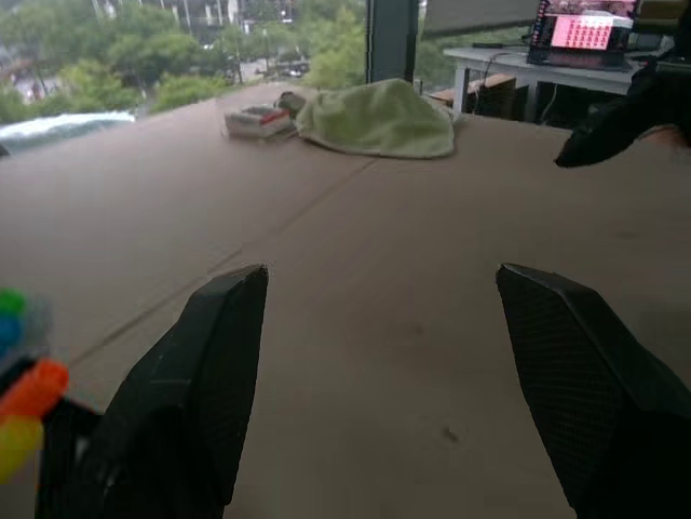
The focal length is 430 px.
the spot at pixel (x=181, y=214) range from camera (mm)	386
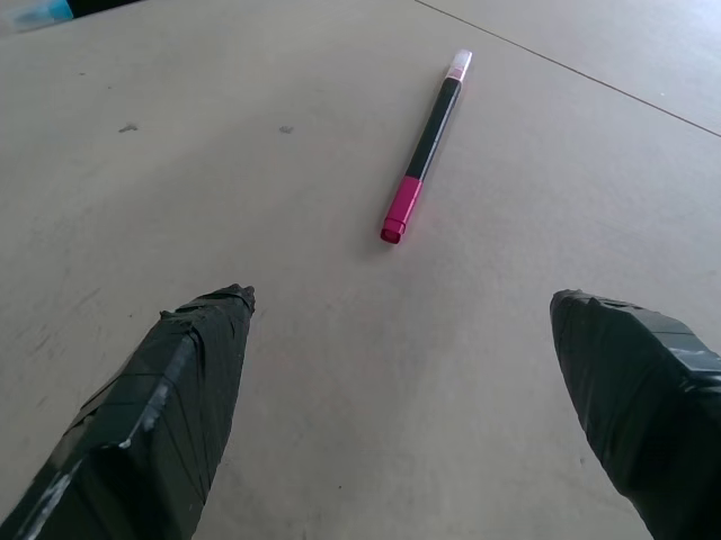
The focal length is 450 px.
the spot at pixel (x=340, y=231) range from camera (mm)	196
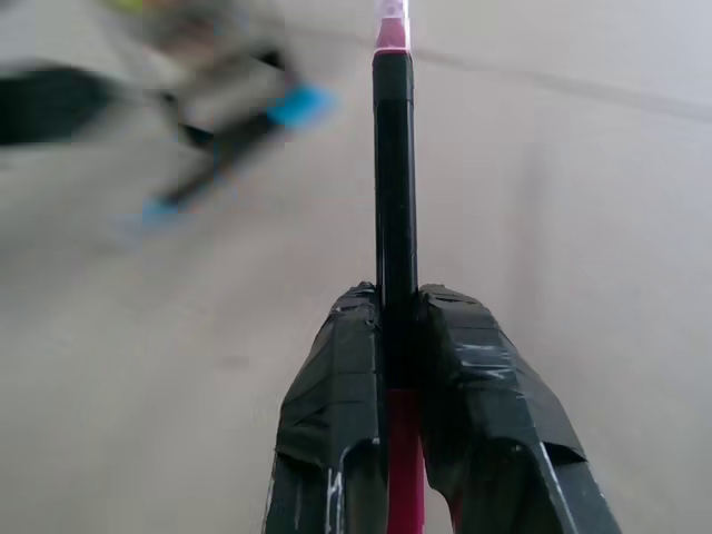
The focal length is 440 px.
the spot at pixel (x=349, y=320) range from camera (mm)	77
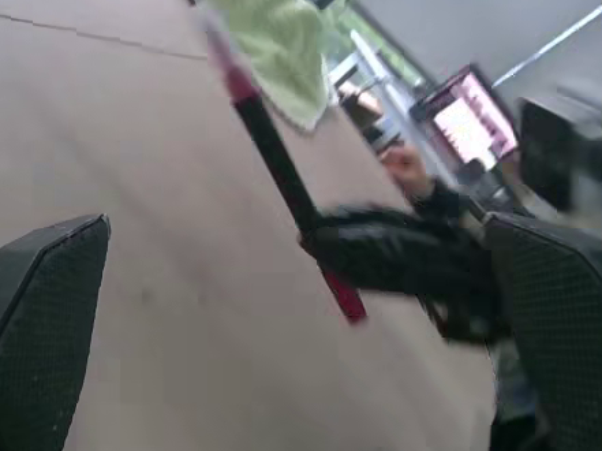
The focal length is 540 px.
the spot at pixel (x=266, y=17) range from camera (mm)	506
